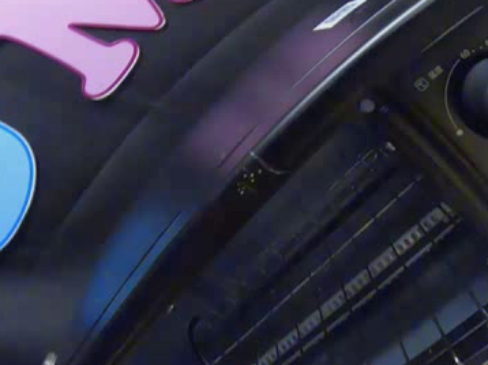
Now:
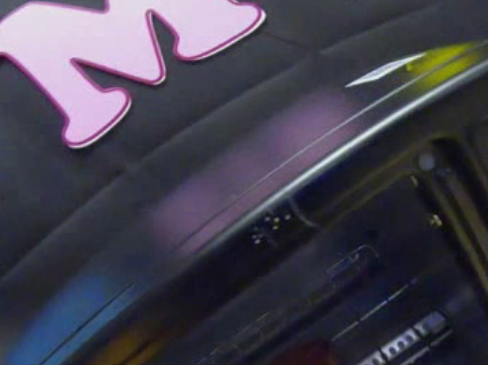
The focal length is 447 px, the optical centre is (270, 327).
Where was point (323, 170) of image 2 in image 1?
[281, 130]
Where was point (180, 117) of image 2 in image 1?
[191, 52]
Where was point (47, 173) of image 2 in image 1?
[77, 126]
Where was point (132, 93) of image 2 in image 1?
[138, 40]
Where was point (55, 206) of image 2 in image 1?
[94, 152]
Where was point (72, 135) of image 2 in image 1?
[92, 89]
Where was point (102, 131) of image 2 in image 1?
[119, 79]
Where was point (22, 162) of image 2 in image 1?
[51, 123]
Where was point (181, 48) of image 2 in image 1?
out of view
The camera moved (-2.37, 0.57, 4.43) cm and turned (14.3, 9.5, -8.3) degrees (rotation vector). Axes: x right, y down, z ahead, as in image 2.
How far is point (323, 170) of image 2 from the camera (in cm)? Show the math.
Same point in image 1: (281, 130)
Lens distortion: too large to triangulate
Depth ≈ 9.9 cm
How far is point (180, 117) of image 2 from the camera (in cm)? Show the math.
Same point in image 1: (191, 52)
Lens distortion: too large to triangulate
Depth ≈ 56.2 cm
